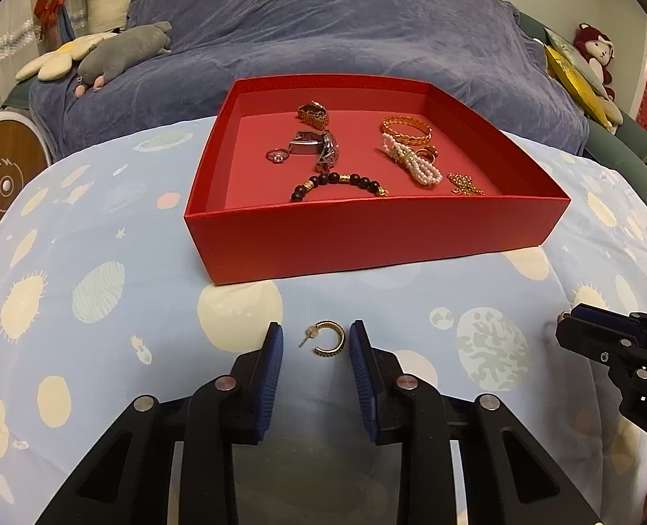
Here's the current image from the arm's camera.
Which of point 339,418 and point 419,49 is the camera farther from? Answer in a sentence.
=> In this photo, of point 339,418 and point 419,49, the more distant one is point 419,49.
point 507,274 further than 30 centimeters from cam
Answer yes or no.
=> No
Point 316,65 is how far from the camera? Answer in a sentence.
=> The estimated depth of point 316,65 from the camera is 60.8 centimeters.
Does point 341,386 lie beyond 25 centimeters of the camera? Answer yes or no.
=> No
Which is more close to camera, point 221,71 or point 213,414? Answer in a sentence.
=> Between point 213,414 and point 221,71, the nearer to the camera turns out to be point 213,414.
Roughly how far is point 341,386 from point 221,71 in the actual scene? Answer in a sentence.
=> distance from point 341,386 to point 221,71 is roughly 80.9 centimeters
